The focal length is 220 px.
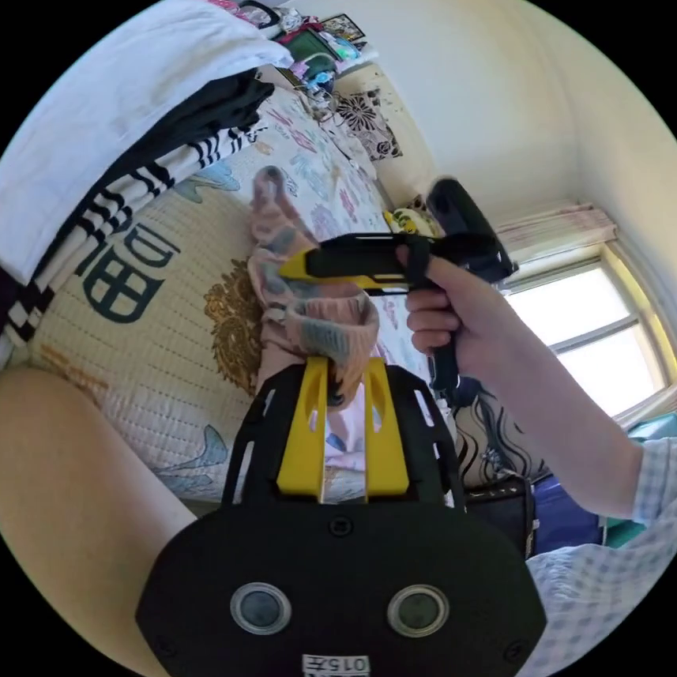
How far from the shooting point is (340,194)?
0.598 metres

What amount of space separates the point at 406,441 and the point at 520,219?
262.8 centimetres

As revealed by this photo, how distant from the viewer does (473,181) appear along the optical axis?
5.325 feet

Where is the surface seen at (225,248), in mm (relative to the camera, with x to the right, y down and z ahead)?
(-111, -89, 193)

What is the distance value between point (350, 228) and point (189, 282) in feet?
1.648

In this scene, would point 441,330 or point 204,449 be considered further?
point 441,330

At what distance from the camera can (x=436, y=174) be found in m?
1.631

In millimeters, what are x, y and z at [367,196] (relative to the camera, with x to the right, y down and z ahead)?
(154, -790, 1087)

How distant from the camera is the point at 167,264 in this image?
0.453ft

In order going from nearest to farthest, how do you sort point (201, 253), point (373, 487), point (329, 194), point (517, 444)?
point (373, 487) → point (201, 253) → point (329, 194) → point (517, 444)

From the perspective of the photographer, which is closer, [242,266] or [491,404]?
[242,266]

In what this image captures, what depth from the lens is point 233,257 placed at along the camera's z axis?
19.9 centimetres

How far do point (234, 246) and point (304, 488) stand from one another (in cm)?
22.4

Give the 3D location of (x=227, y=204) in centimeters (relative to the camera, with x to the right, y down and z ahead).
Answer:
(-12.5, -15.2, 20.7)

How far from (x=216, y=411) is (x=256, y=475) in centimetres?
10.6

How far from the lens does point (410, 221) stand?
1.404 meters

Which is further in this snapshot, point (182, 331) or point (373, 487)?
point (182, 331)

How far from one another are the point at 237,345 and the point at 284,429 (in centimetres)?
12.4

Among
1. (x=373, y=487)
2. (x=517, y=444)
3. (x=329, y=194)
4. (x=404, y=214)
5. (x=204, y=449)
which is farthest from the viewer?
(x=404, y=214)

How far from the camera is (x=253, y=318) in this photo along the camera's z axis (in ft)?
0.658

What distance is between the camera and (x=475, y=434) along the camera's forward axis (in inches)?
38.02

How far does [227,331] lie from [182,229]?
10.2 cm

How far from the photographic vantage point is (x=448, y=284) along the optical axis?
143 millimetres
